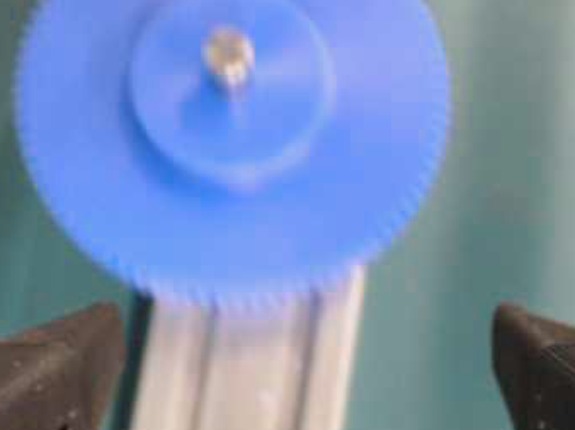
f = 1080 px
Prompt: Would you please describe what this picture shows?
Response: A blurry close-up shows a large blue toothed wheel with a smaller round blue part and a metallic pin at its centre, above a pale grooved bar on a green surface, with dark gripper fingers at the lower edges.

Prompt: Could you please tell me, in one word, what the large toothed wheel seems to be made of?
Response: Plastic

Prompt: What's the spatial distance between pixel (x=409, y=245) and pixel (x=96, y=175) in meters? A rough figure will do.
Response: Around 0.11 m

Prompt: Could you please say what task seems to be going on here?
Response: The gripper seems to be working on a gear assembly.

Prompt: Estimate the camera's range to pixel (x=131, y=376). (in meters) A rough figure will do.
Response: Around 0.33 m

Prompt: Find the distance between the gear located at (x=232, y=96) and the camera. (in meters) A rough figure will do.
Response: Around 0.28 m

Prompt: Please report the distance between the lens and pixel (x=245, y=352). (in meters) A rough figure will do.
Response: Around 0.31 m

